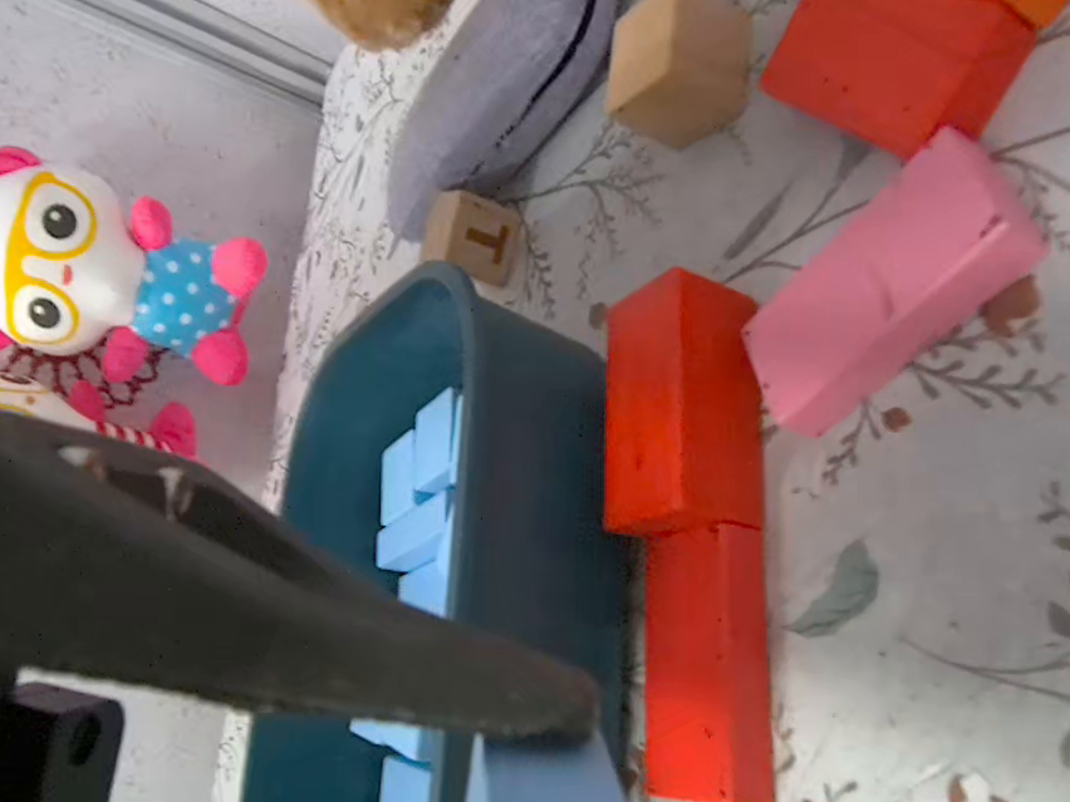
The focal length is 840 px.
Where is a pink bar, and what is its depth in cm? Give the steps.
Pixel: (933, 249)
Endpoints: (839, 232), (928, 347)
Span in the image = √((928 - 839)² + (347 - 232)²) = 145 px
True span ≈ 3.0 cm
Distance from the camera = focal length × true span / span in the image = 840 × 3.0 / 145 = 17.4 cm
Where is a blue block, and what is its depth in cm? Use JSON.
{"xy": [398, 787], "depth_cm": 32.0}
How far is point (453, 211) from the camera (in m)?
0.340
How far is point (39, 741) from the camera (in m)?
0.114
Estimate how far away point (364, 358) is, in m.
0.319
